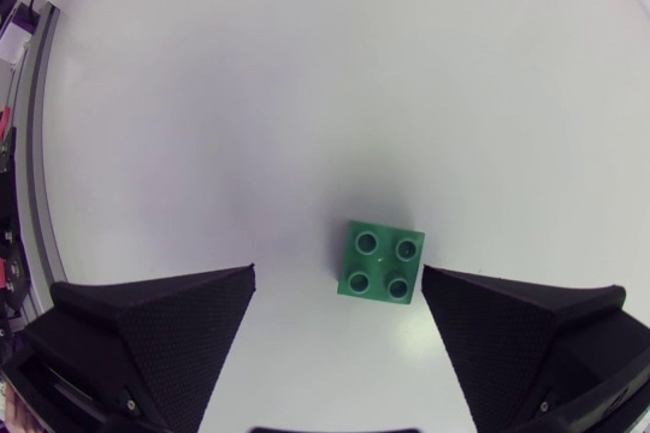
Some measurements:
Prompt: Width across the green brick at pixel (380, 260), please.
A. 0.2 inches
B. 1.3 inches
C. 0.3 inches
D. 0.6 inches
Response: B. 1.3 inches

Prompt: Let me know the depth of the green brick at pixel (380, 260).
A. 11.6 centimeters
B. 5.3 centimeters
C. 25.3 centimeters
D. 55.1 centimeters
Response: A. 11.6 centimeters

